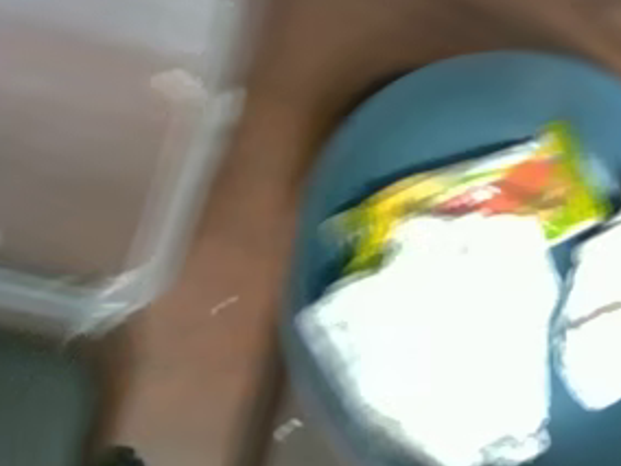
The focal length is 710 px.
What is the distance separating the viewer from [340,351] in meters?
0.287

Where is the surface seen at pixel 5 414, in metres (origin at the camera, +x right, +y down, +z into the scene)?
(-0.120, 0.073, 0.309)

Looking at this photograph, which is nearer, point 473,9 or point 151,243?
point 151,243

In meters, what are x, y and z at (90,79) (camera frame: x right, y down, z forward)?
(-0.096, -0.068, 0.337)

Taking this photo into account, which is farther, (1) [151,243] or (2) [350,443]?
(1) [151,243]

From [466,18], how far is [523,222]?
116 millimetres

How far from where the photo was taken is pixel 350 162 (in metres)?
0.305

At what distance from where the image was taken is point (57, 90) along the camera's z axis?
13.22 inches

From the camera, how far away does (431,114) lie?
318 mm

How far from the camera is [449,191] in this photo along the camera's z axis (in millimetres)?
318

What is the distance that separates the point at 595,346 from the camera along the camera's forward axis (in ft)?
0.997

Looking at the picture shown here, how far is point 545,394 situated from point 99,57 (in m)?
0.251

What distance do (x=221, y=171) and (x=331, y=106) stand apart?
0.198ft

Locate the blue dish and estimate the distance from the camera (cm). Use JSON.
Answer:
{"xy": [434, 121], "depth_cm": 32.0}

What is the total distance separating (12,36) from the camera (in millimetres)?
339

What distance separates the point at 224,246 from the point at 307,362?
78mm

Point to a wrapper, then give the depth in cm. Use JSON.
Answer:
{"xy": [464, 193], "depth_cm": 31.8}

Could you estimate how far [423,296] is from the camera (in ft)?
0.982

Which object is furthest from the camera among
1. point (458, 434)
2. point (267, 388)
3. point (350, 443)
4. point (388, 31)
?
point (388, 31)
